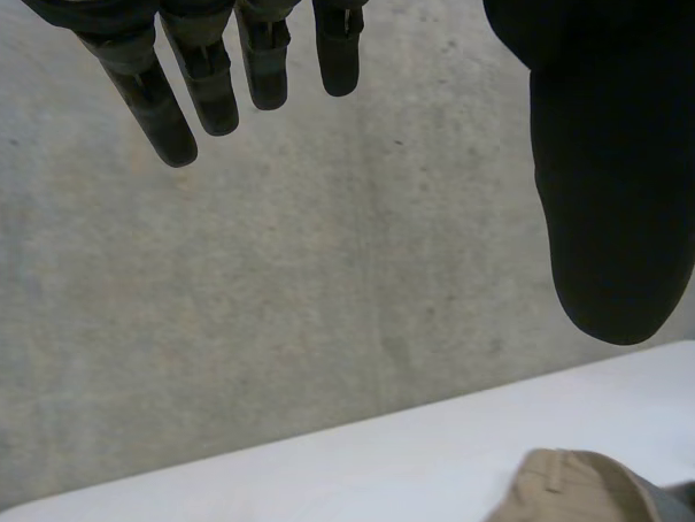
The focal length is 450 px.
Taking depth into account, what's the distance between point <296, 427> and the shorts at <572, 496>? -> 0.397 m
Can you tell me whether the shorts at <572, 496> or point <401, 350> is closer to the camera? -> the shorts at <572, 496>
depth of point <520, 316> -> 0.781 m
What depth does the camera see point <331, 293> at? -> 0.693 m
I want the one farther from the camera, point <8, 206> or point <417, 336>. -> point <417, 336>
How far does point <296, 427> lie from the point of view of this shot? -> 0.690 m
